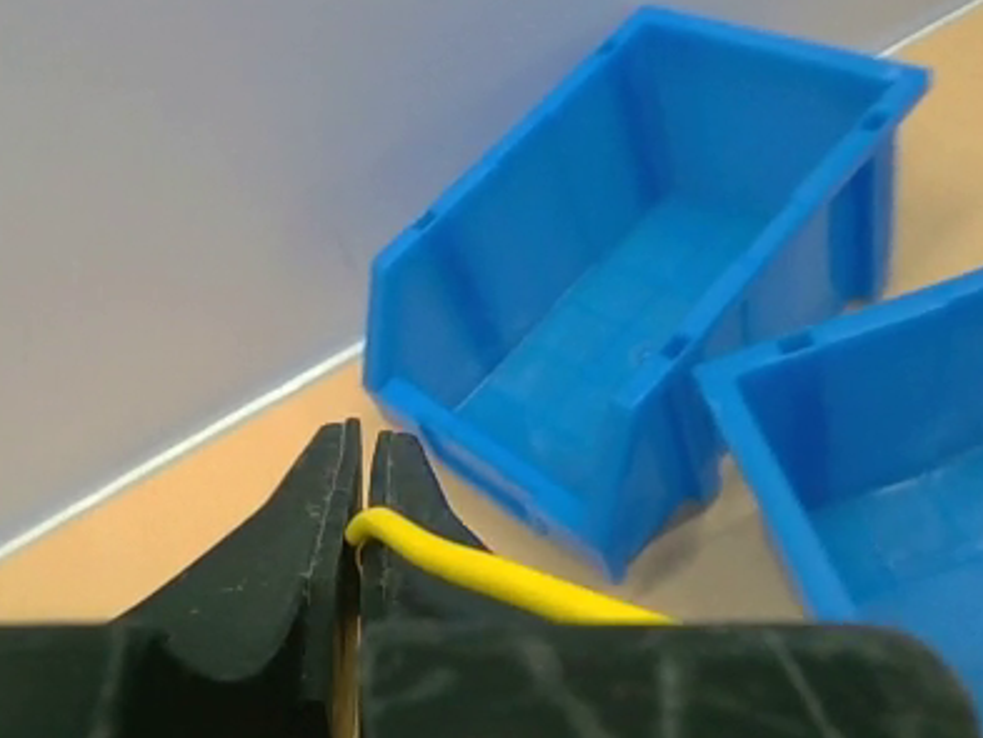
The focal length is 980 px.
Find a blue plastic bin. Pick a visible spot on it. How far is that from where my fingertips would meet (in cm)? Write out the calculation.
Where the fingertips would meet: pixel (371, 446), depth ≈ 14.9 cm
Blue plastic bin: pixel (689, 206), depth ≈ 54.6 cm
Forward = object depth - fingertip depth = 54.6 - 14.9 = 39.7 cm
Right of the fingertips ≈ 16.2 cm
Down from the fingertips ≈ -9.0 cm
Distance = √(forward² + right² + down²) = √(39.7² + 16.2² + (-9.0)²) = 43.8 cm
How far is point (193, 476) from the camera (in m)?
0.551
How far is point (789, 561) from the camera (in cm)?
29.9
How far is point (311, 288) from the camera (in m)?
0.538
